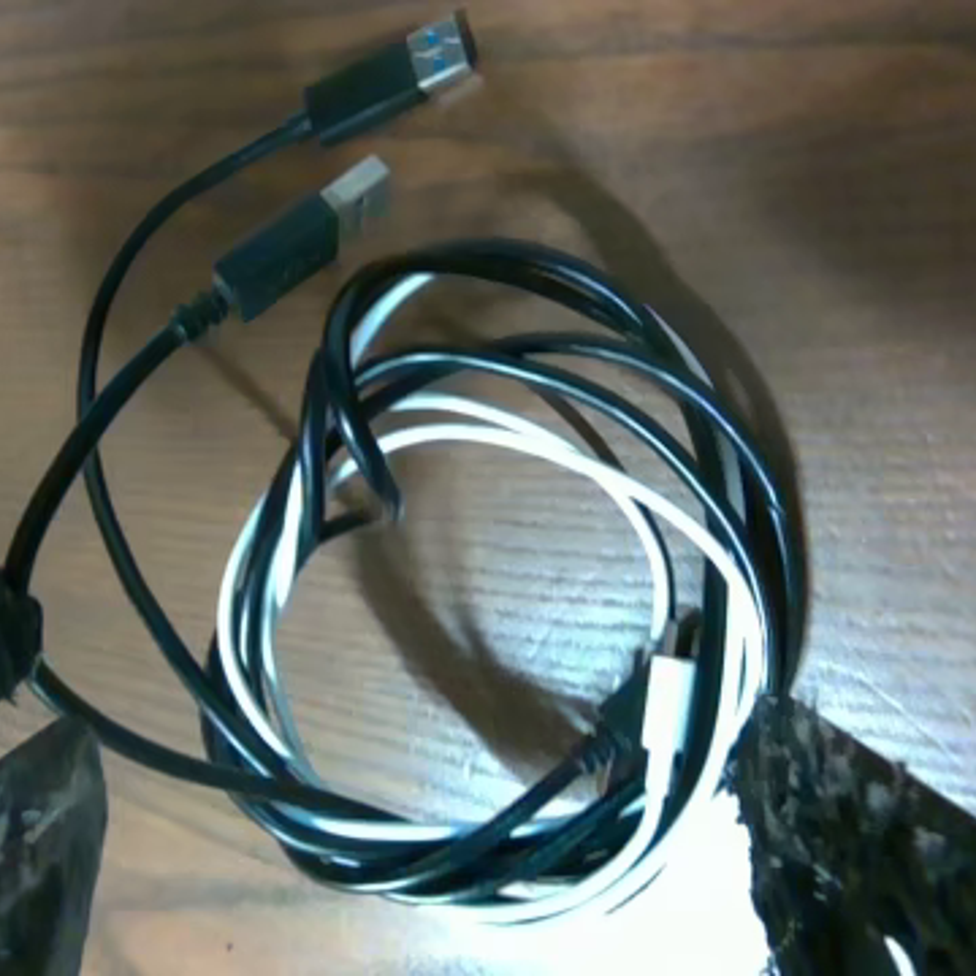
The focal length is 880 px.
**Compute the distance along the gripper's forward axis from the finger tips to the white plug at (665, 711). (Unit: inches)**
2.3 in.

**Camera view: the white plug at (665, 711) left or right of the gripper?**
Right.

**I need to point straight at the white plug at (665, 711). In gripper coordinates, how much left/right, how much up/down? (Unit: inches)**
Right by 1.9 in, then down by 1.3 in.

